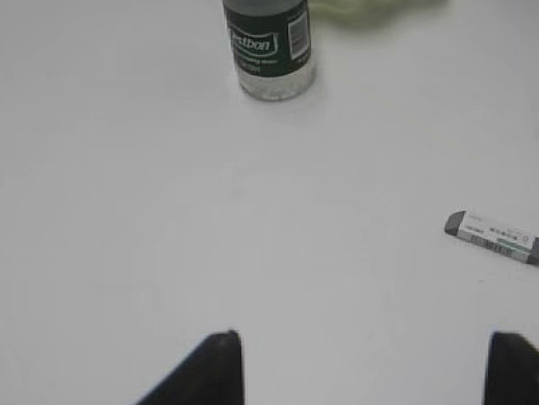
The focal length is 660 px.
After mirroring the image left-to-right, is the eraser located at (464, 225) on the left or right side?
Left
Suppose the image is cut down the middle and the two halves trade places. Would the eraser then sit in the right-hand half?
No
